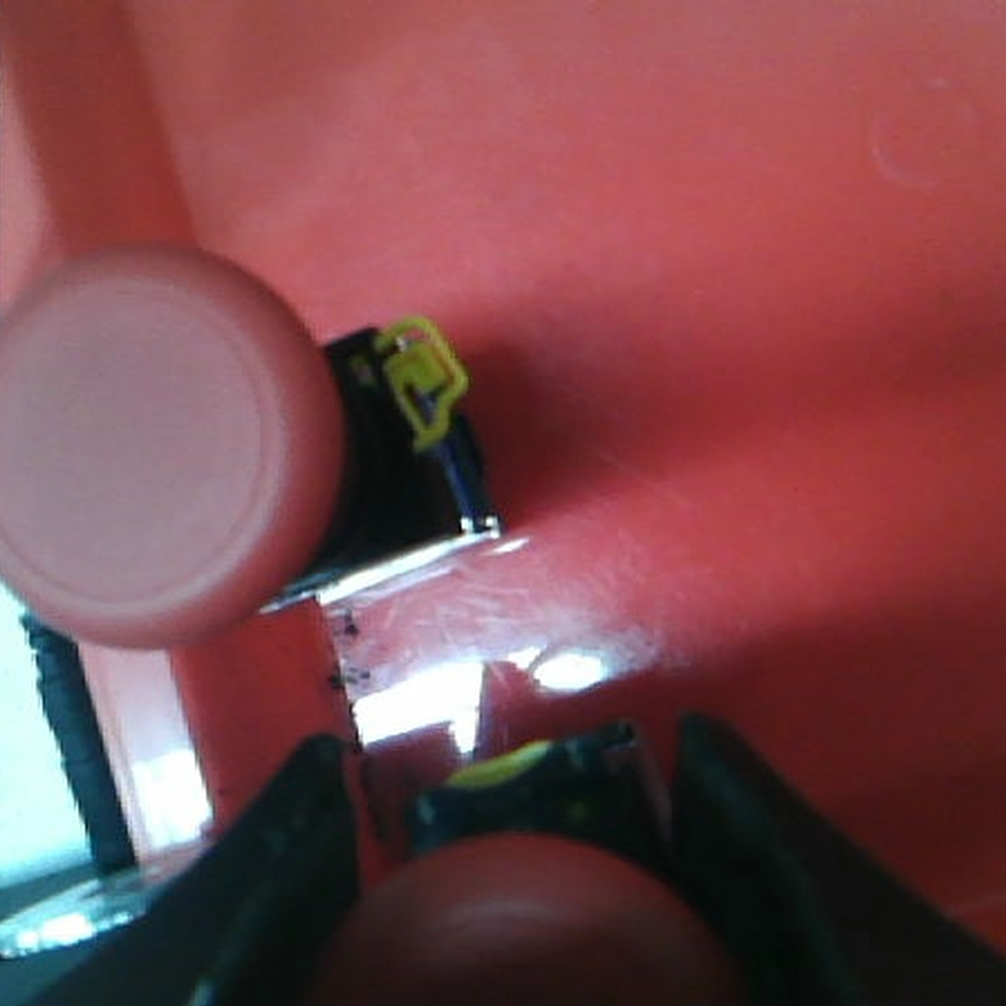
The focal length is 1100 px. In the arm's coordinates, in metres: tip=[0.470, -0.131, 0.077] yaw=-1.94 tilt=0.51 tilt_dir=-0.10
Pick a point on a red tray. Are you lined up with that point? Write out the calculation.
Red tray: at (868, 337)
Where the gripper would land: (532, 814)
Error right in the picture ≈ 0.046 m
Error up in the picture ≈ 0.064 m
Picture right, in the arm's axes = (cos(yaw), sin(yaw)) = (cos(-1.94), sin(-1.94)) = (-0.361, -0.933)
Picture up, in the arm's axes = (-sin(yaw), cos(yaw)) = (0.933, -0.361)
Move = error right × picture right + error up × picture up = 0.046 × (-0.361, -0.933) + 0.064 × (0.933, -0.361) = (0.043, -0.066) m
Target = tip + move = (0.470, -0.131) + (0.043, -0.066) = (0.513, -0.197) m
Distance to move = √(0.043² + (-0.066)²) = 0.079 m
Lined up (within 0.02 m)? 0.079 ≥ 0.02, so no
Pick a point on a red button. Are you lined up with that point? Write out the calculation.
Red button: at (525, 964)
Where the gripper would land: (532, 814)
Error right in the picture ≈ 0.003 m
Error up in the picture ≈ -0.008 m
Picture right, in the arm's axes = (cos(yaw), sin(yaw)) = (cos(-1.94), sin(-1.94)) = (-0.361, -0.933)
Picture up, in the arm's axes = (-sin(yaw), cos(yaw)) = (0.933, -0.361)
Move = error right × picture right + error up × picture up = 0.003 × (-0.361, -0.933) + (-0.008) × (0.933, -0.361) = (-0.009, 0.000) m
Target = tip + move = (0.470, -0.131) + (-0.009, 0.000) = (0.461, -0.131) m
Distance to move = √((-0.009)² + 0.000²) = 0.009 m
Lined up (within 0.02 m)? 0.009 < 0.02, so yes
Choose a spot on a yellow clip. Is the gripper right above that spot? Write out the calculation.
Yellow clip: at (420, 382)
Where the gripper would land: (532, 814)
Error right in the picture ≈ -0.014 m
Error up in the picture ≈ 0.051 m
Picture right, in the arm's axes = (cos(yaw), sin(yaw)) = (cos(-1.94), sin(-1.94)) = (-0.361, -0.933)
Picture up, in the arm's axes = (-sin(yaw), cos(yaw)) = (0.933, -0.361)
Move = error right × picture right + error up × picture up = -0.014 × (-0.361, -0.933) + 0.051 × (0.933, -0.361) = (0.053, -0.005) m
Target = tip + move = (0.470, -0.131) + (0.053, -0.005) = (0.523, -0.136) m
Distance to move = √(0.053² + (-0.005)²) = 0.053 m
Lined up (within 0.02 m)? 0.053 ≥ 0.02, so no
